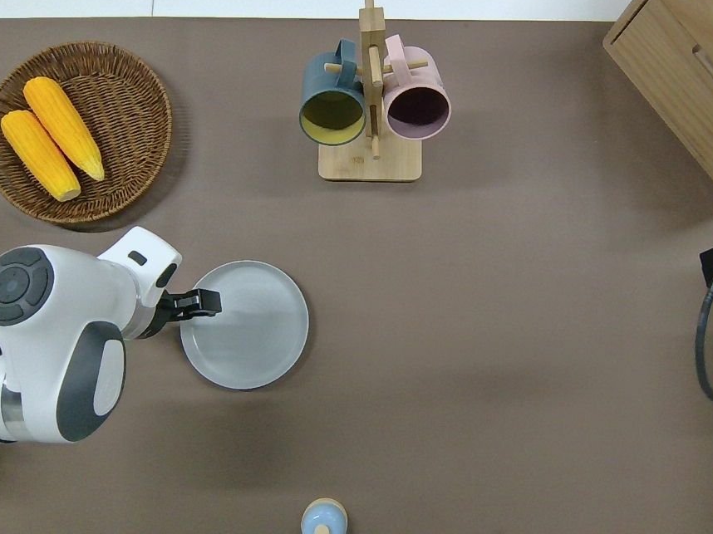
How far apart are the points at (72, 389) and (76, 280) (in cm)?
9.4
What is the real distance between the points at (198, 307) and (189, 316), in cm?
4.3
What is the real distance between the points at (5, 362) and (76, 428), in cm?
8.2
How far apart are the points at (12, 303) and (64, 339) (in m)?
0.052
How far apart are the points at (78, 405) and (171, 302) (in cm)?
21.4
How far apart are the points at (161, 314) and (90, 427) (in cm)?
17.8
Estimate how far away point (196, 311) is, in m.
0.761
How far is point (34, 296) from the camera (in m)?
0.479
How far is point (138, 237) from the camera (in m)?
0.646
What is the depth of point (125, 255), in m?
0.634
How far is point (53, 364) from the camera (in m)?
0.495
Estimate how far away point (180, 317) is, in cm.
74.2
